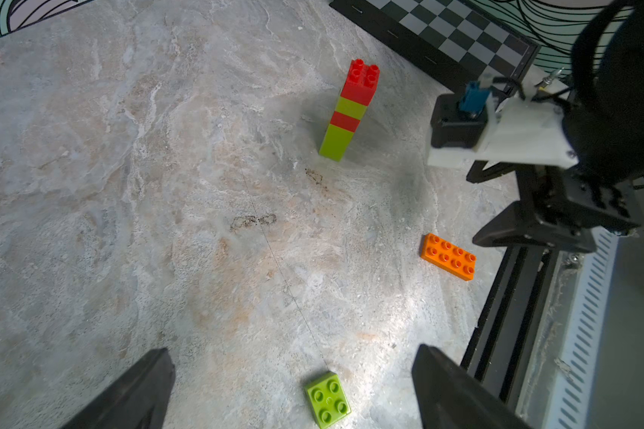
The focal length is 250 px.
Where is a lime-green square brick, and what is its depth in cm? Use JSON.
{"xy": [330, 406], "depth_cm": 24.2}
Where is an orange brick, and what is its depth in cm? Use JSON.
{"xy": [448, 256], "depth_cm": 31.5}
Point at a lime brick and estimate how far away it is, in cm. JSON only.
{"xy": [337, 138], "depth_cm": 32.0}
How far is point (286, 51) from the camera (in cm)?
42.7
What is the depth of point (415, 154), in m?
0.38
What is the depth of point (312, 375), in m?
0.26
